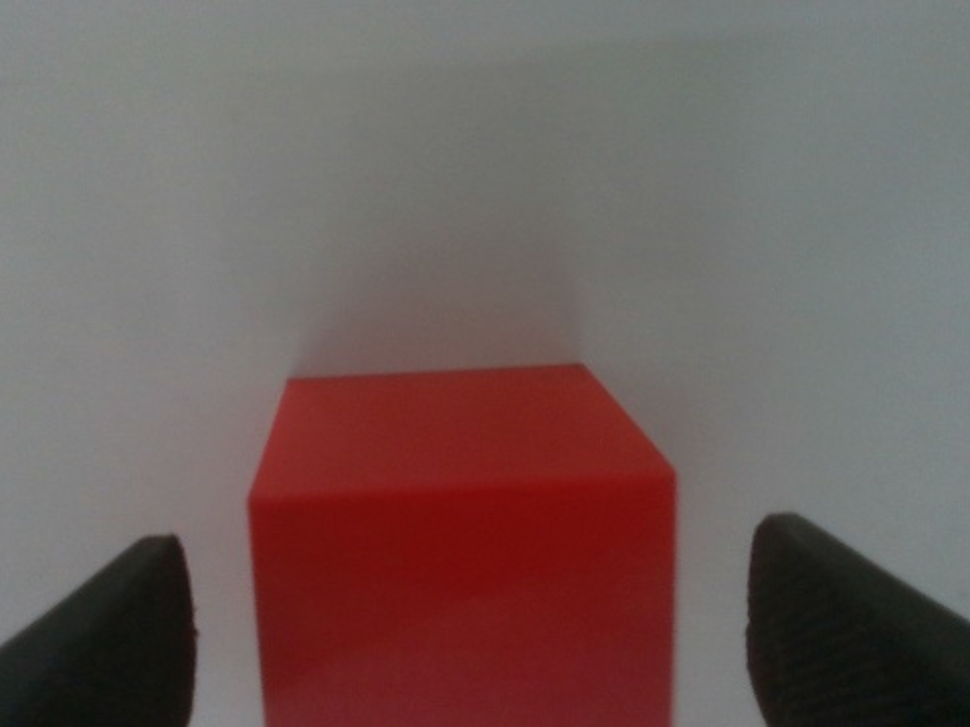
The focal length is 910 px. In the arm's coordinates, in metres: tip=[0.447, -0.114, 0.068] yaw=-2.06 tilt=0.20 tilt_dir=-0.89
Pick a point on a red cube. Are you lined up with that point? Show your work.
Red cube: at (465, 542)
Spot straight below the gripper: (487, 588)
Error right in the picture ≈ -0.003 m
Error up in the picture ≈ 0.012 m
Picture right, in the arm's axes = (cos(yaw), sin(yaw)) = (cos(-2.06), sin(-2.06)) = (-0.470, -0.883)
Picture up, in the arm's axes = (-sin(yaw), cos(yaw)) = (0.883, -0.470)
Move = error right · picture right + error up · picture up = -0.003 · (-0.470, -0.883) + 0.012 · (0.883, -0.470) = (0.012, -0.003) m
Goal = tip + move = (0.447, -0.114) + (0.012, -0.003) = (0.459, -0.117) m
Length of the move = √(0.012² + (-0.003)²) = 0.012 m
Lined up (within 0.02 m)? 0.012 < 0.02, so yes
